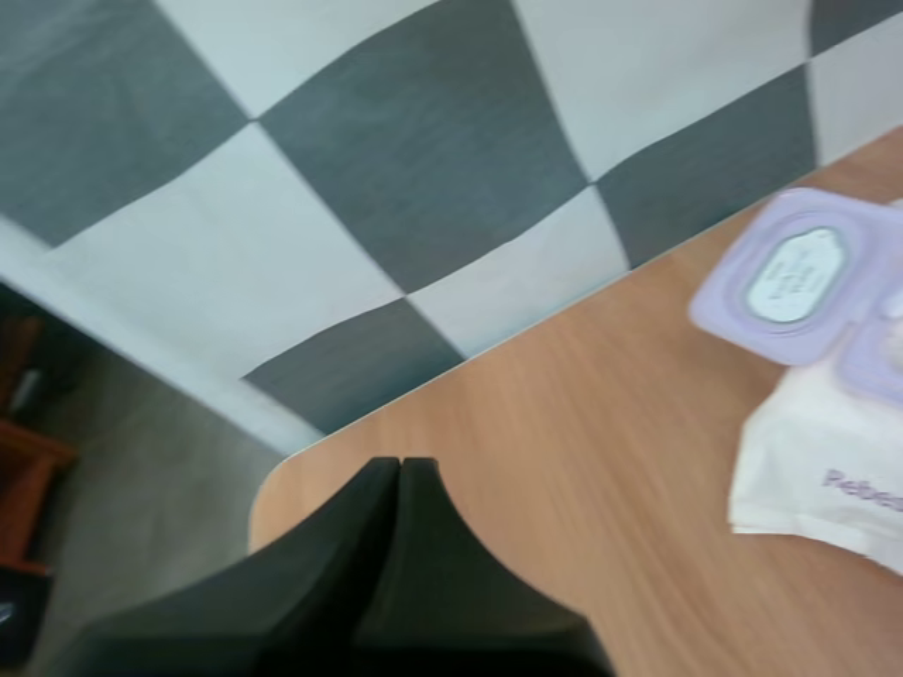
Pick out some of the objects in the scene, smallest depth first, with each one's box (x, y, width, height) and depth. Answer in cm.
white wet wipes pack: [729, 358, 174, 216]; 25.4 cm
brown wooden furniture: [251, 130, 652, 547]; 37.3 cm
brown wooden furniture: [0, 316, 75, 257]; 237.6 cm

